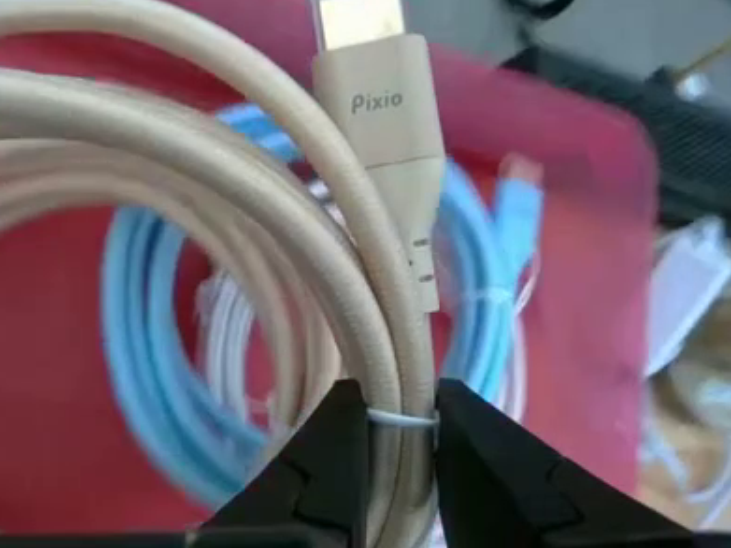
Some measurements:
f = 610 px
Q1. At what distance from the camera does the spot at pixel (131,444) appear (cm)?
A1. 19.9

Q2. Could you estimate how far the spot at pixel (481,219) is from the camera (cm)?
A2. 22.0

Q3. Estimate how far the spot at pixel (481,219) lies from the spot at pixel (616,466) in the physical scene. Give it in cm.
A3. 10.0

